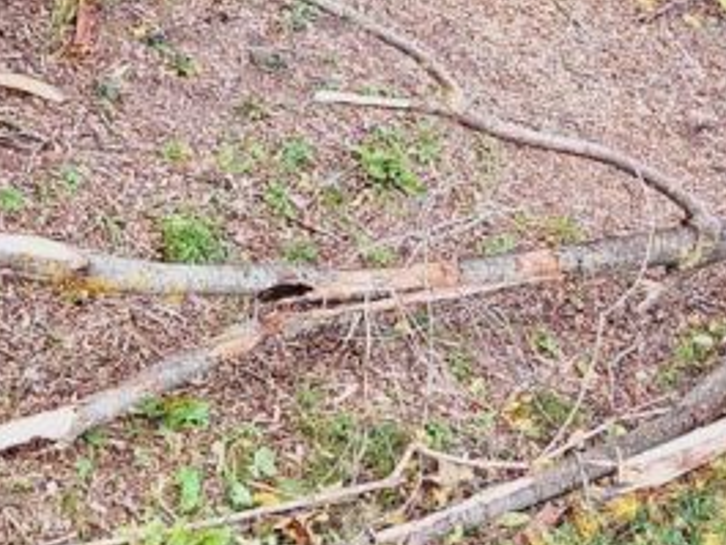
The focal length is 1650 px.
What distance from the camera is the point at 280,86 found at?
6.34m

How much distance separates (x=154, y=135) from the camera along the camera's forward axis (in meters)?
5.97

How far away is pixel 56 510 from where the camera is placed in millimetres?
4779

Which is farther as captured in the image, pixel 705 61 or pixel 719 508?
pixel 705 61

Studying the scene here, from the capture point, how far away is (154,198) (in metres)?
5.74

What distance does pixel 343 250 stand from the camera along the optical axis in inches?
227

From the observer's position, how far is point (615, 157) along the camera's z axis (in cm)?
540

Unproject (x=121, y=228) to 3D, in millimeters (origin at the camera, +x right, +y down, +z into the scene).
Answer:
(-794, -146, 5588)

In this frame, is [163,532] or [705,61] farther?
[705,61]

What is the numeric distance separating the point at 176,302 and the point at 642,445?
1.59 meters

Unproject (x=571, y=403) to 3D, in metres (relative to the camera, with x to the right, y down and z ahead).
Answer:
(0.69, 0.44, 5.45)

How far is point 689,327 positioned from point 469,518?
4.96 feet

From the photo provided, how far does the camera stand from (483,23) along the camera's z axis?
7138mm

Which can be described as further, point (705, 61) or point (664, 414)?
point (705, 61)

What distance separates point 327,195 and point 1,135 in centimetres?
113

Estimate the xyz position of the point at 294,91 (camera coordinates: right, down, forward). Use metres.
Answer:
(-0.26, -0.69, 6.34)

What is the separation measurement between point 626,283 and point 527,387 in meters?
0.60

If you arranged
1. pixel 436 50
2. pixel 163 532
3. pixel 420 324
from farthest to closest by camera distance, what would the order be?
pixel 436 50 > pixel 420 324 > pixel 163 532

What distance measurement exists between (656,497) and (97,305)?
1.88m

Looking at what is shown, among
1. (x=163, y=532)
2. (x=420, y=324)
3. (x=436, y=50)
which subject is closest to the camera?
(x=163, y=532)

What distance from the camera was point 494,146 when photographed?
6.50 meters

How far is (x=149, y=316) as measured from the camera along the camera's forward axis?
5.42 m

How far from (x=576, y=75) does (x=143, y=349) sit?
266 centimetres
